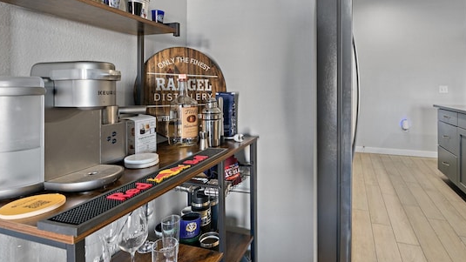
For the surface at <69, 91> versus the metal canister at <212, 122>, closer to the camera is the surface at <69, 91>.
The distance from the camera to the keurig coffee maker is 35 in.
The distance from the camera to the liquor bottle at <184, 116> is 49 in.
From where the picture was taken, the black bar mat is about 29 in away.
